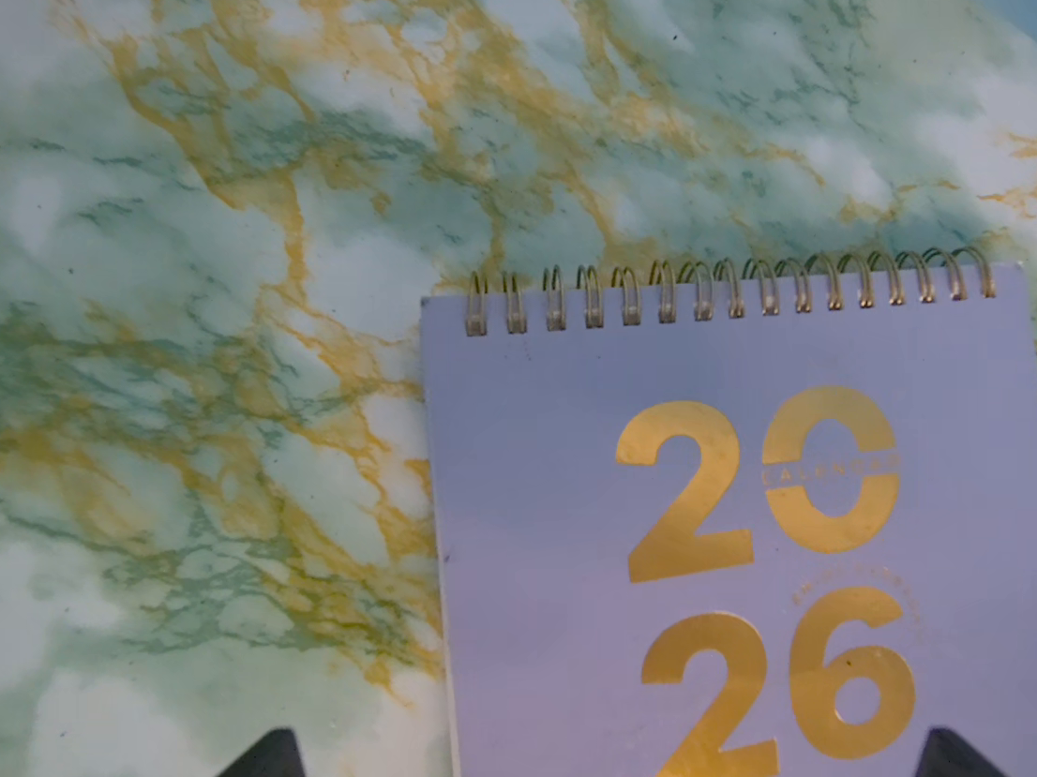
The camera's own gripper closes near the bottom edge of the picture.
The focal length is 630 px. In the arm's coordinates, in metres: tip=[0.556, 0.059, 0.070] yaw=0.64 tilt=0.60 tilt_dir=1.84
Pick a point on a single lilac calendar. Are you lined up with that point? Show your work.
Single lilac calendar: pixel (747, 619)
Where the gripper would land if lowered straight down: (546, 667)
Gap right in the image ≈ 0.047 m
Gap up in the image ≈ 0.008 m
Image right, in the arm's axes = (cos(yaw), sin(yaw)) = (cos(0.64), sin(0.64)) = (0.802, 0.597)
Image up, in the arm's axes = (-sin(yaw), cos(yaw)) = (-0.597, 0.802)
Move = gap right · image right + gap up · image up = 0.047 · (0.802, 0.597) + 0.008 · (-0.597, 0.802) = (0.033, 0.034) m
Target = tip + move = (0.556, 0.059) + (0.033, 0.034) = (0.589, 0.093) m
Distance to move = √(0.033² + 0.034²) = 0.047 m
Lined up (within 0.02 m)? 0.047 ≥ 0.02, so no
